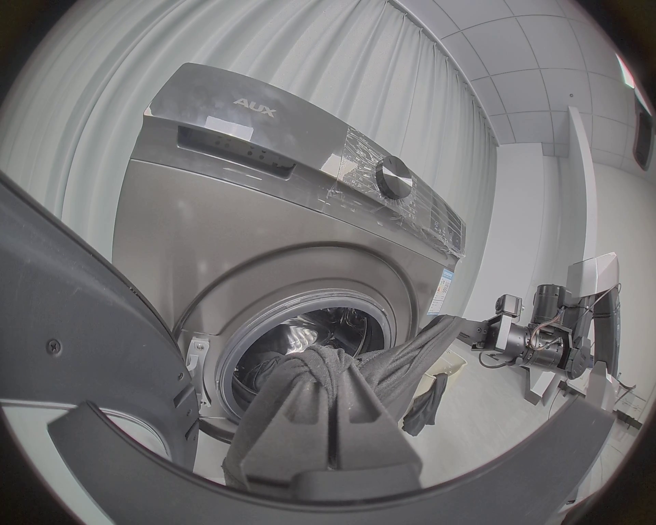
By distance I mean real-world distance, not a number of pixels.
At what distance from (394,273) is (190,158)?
1.013 feet

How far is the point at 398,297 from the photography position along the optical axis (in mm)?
305

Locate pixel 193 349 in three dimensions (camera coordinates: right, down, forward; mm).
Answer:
(-162, 106, 169)

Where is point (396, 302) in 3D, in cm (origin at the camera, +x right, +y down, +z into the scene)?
(12.6, 7.5, 30.8)

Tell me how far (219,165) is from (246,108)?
0.063 meters

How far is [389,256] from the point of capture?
255 millimetres

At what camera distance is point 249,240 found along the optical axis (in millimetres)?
168

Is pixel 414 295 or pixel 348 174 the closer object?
pixel 348 174

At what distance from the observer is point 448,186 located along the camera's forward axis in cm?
115.3

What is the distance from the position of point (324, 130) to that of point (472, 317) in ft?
8.540

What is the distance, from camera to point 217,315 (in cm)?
17.8

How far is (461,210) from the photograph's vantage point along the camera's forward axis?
4.325 feet

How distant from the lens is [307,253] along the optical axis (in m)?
0.209

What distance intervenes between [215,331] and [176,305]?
56mm

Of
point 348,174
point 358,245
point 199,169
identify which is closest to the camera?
point 199,169

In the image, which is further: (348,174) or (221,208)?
(348,174)

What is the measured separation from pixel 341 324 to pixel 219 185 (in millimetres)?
613

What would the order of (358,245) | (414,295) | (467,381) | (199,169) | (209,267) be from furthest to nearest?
(467,381) → (414,295) → (358,245) → (209,267) → (199,169)

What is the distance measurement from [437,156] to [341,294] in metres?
1.374

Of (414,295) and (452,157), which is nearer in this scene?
(414,295)

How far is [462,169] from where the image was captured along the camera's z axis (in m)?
1.210

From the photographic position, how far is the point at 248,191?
155 mm

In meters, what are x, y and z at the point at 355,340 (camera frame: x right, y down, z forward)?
(0.090, 0.257, 0.547)
